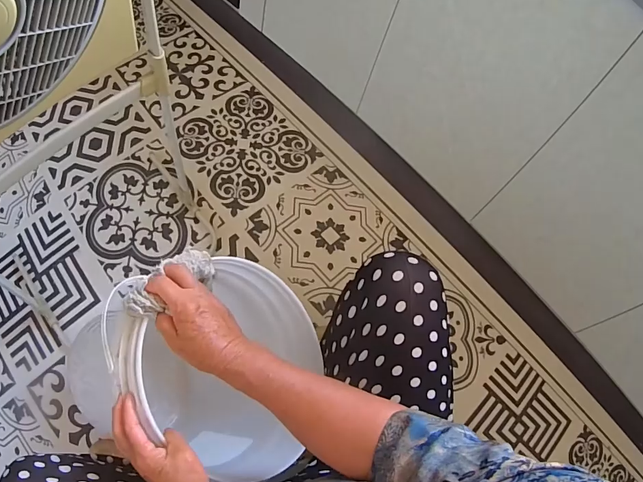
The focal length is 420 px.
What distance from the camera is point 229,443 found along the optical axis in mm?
595

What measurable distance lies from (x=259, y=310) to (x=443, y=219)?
1.981 ft

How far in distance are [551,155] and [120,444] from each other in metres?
0.852

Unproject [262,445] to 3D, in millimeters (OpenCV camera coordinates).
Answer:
(-90, 306, 573)

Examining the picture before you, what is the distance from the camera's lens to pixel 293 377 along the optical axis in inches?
15.42

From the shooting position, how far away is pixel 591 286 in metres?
0.828

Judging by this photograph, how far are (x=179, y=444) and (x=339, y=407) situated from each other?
6.90 inches

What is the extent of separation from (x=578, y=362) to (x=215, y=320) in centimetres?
96.9

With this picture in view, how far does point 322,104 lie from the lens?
1157mm

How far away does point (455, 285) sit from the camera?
1.025m

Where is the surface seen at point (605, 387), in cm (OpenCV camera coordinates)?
(76.0, 41.3, 89.9)

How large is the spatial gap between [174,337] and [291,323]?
242 mm

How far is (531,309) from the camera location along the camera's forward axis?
0.977 meters

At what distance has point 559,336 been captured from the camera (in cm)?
95.3

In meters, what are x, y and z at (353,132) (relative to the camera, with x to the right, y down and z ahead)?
(0.089, -0.299, 1.132)

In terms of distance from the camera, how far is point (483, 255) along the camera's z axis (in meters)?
1.028

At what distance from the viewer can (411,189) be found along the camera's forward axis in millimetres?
1085

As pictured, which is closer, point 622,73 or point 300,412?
point 300,412

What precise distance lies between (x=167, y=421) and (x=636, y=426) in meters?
1.202
